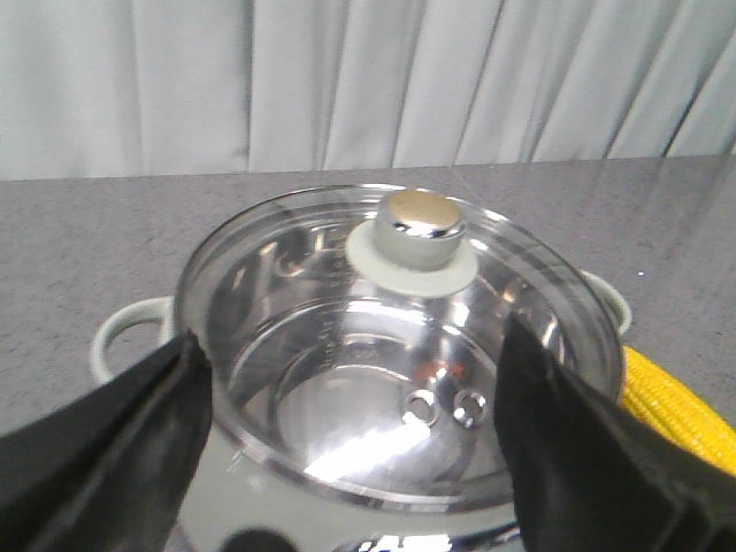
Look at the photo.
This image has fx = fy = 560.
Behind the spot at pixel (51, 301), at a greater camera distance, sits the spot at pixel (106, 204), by 12.2 cm.
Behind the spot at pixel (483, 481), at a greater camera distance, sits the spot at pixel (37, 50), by 30.7 cm.
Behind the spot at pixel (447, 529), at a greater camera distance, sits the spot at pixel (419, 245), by 4.3 cm.
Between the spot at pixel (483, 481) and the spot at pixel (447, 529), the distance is 2.3 cm.
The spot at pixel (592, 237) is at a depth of 66.4 cm.
